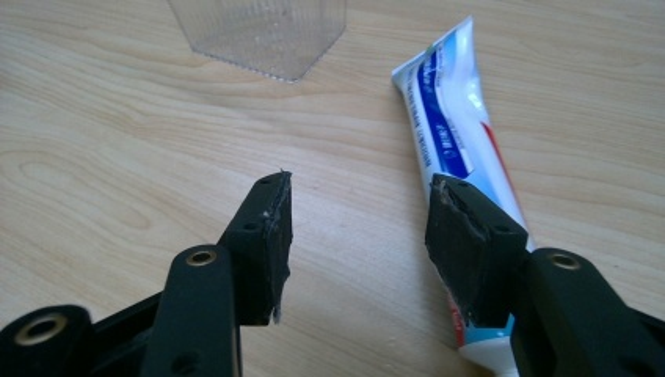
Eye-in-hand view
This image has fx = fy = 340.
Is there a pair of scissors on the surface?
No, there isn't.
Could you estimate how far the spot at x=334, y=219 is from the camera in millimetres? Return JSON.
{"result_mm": 176}
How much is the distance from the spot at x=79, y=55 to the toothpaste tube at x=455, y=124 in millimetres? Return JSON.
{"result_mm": 291}
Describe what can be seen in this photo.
Two black gripper fingers reach in from the bottom of the view over a light wood-grain surface. A white, blue and red toothpaste tube lies on the right, partly hidden by one finger. Part of a clear plastic container is visible at the top.
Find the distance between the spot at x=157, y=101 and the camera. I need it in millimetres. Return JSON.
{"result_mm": 234}
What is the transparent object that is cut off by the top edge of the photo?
It is a clear plastic container.
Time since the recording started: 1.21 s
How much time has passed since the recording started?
1.21 s have passed since the recording started.
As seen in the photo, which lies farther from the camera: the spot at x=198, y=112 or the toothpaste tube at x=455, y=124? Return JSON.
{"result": "spot at x=198, y=112"}
